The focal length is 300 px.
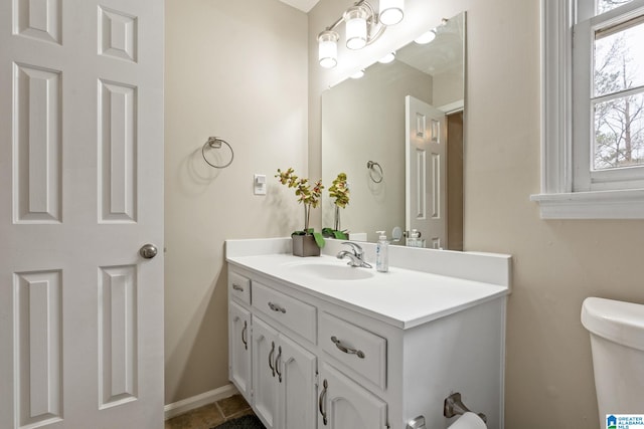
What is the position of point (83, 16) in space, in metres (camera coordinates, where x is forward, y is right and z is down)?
(1.14, -0.91, -0.76)

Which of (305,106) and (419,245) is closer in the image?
(419,245)

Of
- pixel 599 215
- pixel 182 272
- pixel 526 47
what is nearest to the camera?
pixel 599 215

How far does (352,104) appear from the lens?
5.78 ft

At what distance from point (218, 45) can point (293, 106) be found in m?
0.56

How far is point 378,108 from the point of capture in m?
1.60

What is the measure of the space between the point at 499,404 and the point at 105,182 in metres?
1.70

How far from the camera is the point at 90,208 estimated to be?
1.16 metres

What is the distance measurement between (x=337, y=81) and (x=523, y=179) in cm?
124

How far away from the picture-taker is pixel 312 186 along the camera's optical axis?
204cm

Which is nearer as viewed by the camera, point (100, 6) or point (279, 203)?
point (100, 6)

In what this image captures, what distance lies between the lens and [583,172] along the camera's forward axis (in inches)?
36.1

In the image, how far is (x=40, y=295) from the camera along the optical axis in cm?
108

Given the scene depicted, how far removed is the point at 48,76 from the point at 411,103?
4.77ft

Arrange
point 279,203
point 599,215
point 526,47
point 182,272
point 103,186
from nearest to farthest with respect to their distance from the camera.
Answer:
point 599,215 < point 526,47 < point 103,186 < point 182,272 < point 279,203

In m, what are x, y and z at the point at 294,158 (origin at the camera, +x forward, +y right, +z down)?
(2.03, -0.19, -0.38)

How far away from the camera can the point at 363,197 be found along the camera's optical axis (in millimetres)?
1705

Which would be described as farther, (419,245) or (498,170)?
(419,245)

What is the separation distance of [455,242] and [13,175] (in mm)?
1655

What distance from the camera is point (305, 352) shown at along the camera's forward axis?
3.51ft

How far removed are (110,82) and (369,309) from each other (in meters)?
1.31

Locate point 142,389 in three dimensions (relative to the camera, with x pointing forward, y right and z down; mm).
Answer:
(1271, -764, 745)

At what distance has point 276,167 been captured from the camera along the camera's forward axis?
194cm
